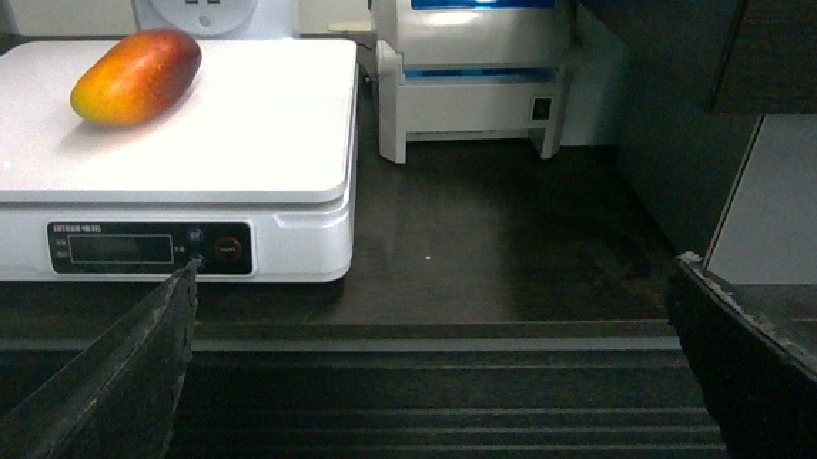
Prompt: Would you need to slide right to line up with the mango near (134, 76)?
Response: no

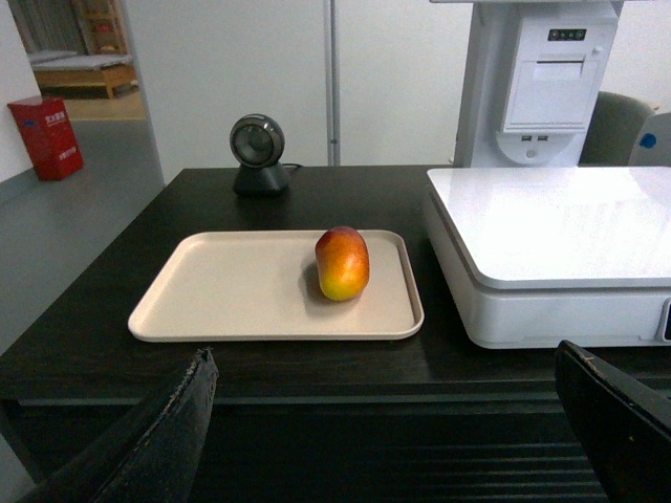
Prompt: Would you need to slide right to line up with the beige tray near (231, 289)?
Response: no

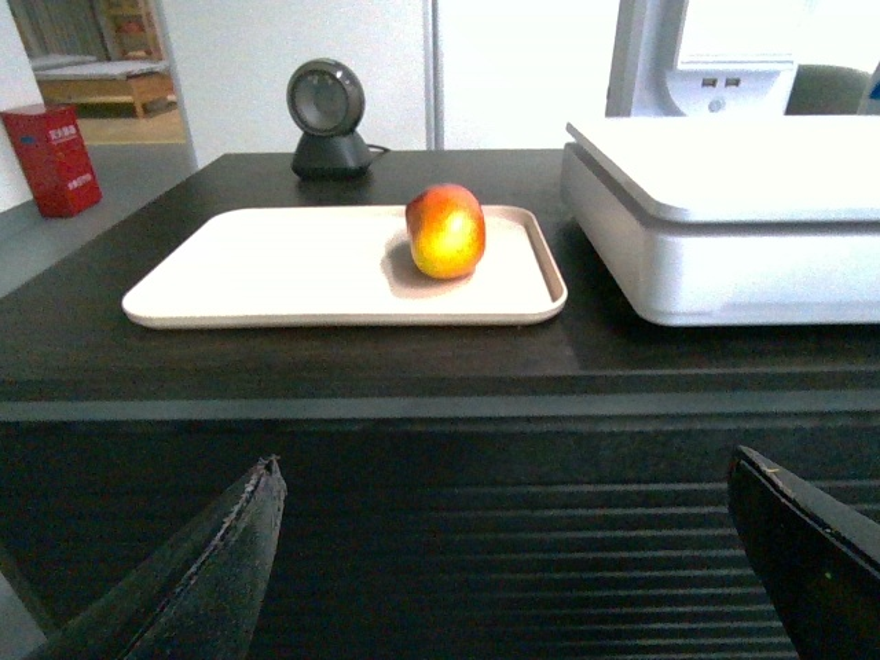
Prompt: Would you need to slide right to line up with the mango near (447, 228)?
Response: no

